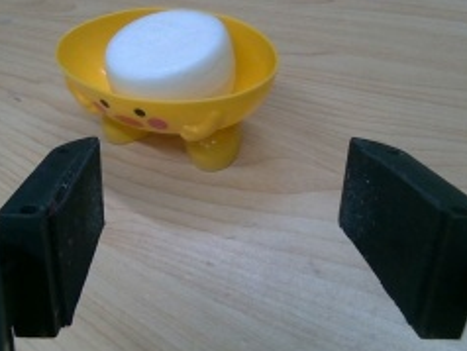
The physical width of the round white soap-like puck comes out to 0.06 m.
From the viewpoint of this photo, the round white soap-like puck is 0.20 m away.
The distance from the yellow bowl located at 199,118 to the round white soap-like puck located at 169,55 is 0.03 m.
The range from the camera to the yellow bowl is 0.20 m.
